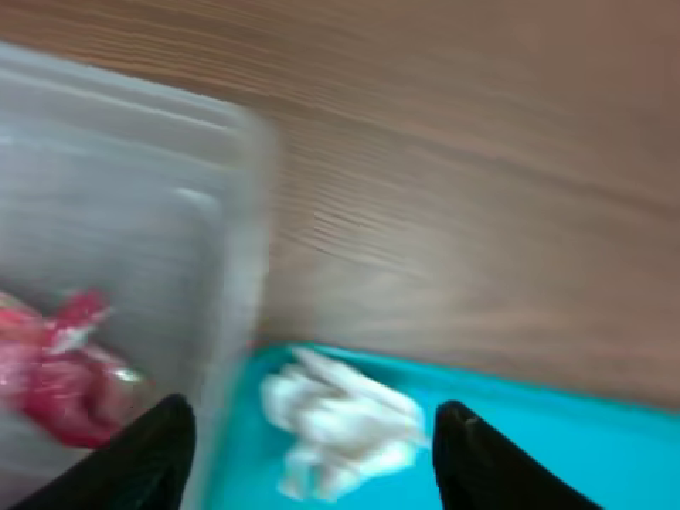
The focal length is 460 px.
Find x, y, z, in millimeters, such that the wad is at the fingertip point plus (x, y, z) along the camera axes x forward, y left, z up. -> (133, -11, -50)
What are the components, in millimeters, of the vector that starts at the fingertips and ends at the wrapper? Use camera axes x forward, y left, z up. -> (147, 165, -18)
